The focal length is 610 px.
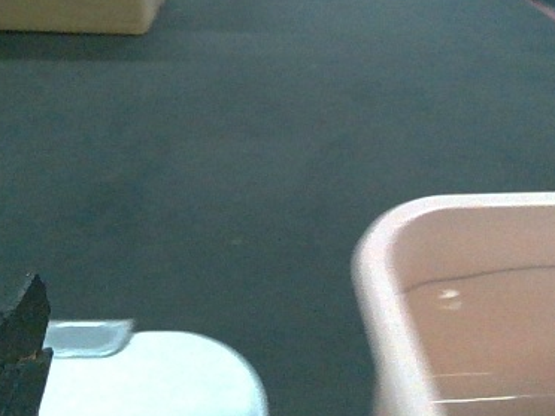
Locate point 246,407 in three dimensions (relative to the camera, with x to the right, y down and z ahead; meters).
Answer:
(-0.019, 0.122, 0.378)

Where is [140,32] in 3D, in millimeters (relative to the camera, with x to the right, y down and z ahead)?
(-229, -296, 984)

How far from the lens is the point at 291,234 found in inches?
21.71

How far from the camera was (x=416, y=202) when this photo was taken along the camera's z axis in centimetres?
30.6

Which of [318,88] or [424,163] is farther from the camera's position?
[318,88]

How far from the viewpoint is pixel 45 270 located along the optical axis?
494 millimetres

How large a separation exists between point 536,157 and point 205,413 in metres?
0.511

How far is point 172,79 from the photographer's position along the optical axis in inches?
32.80

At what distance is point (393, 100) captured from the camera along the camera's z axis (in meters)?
0.812

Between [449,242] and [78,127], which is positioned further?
[78,127]

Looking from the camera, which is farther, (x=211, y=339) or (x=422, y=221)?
(x=211, y=339)

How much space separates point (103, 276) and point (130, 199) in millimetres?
113

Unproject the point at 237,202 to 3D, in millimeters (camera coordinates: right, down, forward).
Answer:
(-39, -7, 592)

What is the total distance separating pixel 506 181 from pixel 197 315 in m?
0.377

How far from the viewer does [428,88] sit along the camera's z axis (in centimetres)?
85.3

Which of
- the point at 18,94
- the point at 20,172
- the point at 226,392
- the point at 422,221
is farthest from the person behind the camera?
the point at 18,94

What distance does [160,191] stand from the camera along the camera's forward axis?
23.55 inches

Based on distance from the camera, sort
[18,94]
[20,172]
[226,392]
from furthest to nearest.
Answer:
1. [18,94]
2. [20,172]
3. [226,392]

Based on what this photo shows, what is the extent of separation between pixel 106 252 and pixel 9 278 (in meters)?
0.079

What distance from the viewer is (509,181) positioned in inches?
25.75

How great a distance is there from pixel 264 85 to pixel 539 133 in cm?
36.1

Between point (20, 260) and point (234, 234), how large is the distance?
0.604 feet

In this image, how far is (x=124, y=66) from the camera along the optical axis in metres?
0.868
